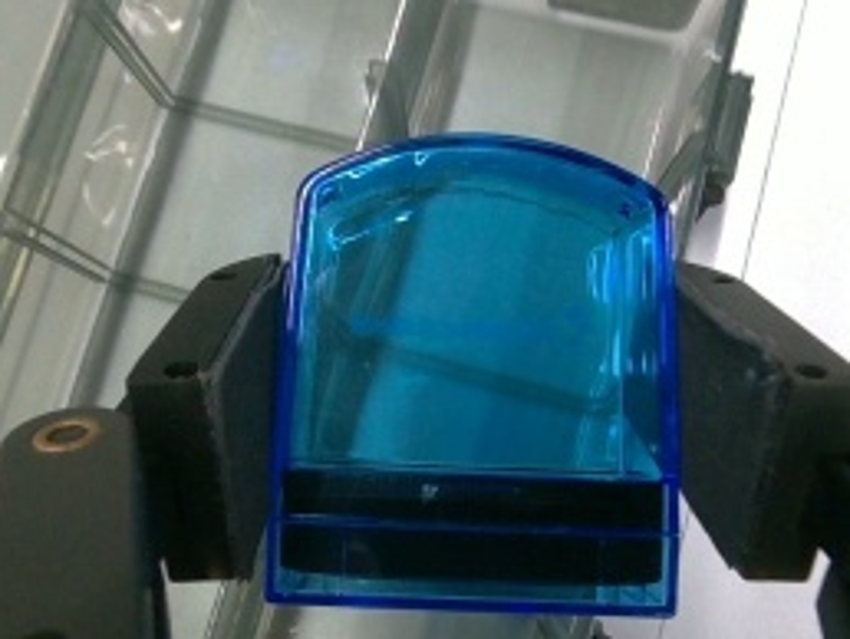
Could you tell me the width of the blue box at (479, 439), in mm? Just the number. 50
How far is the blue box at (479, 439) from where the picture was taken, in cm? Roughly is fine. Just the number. 9
